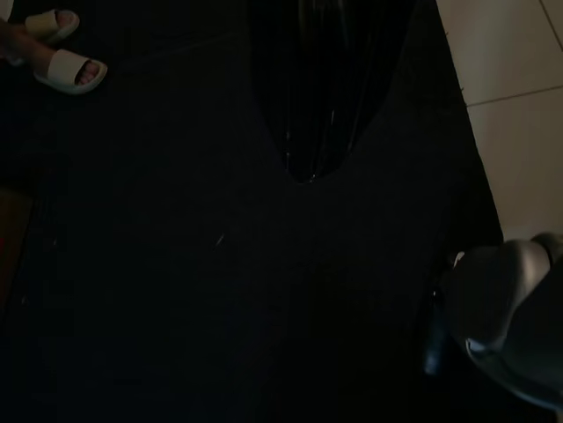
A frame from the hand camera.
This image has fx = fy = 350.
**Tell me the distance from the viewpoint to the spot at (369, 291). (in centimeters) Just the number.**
58.2

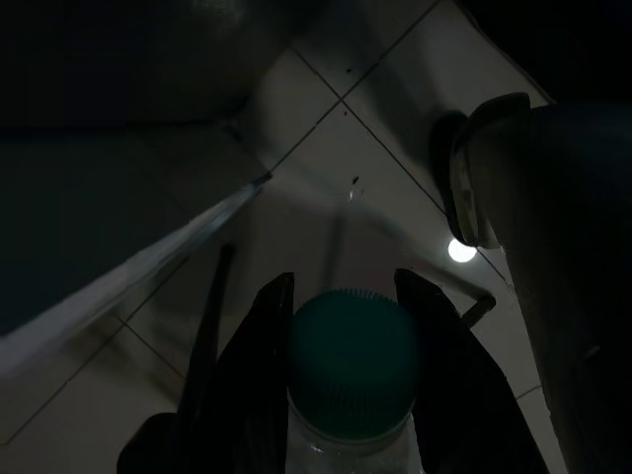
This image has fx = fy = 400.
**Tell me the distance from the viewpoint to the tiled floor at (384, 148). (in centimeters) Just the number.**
60.8

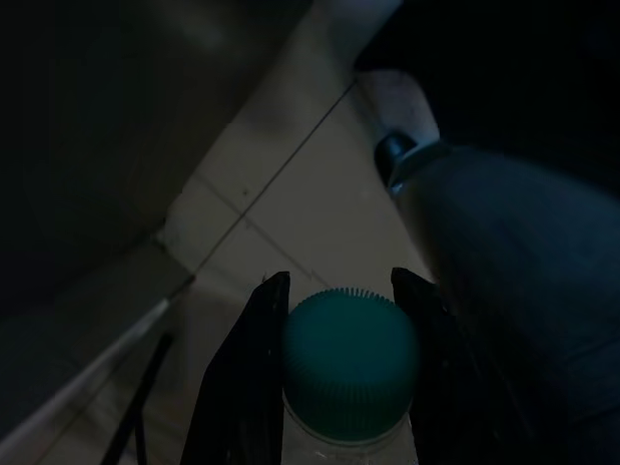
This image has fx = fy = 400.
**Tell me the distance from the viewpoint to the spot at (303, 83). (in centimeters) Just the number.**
61.1

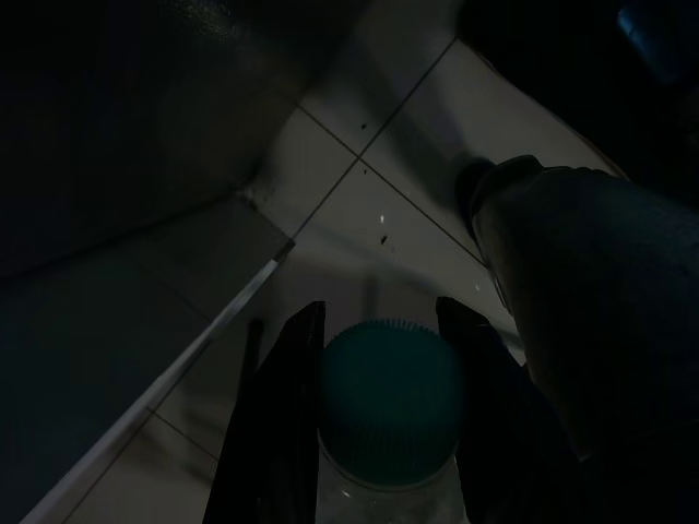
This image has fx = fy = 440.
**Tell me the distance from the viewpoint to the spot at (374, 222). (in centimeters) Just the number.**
63.8

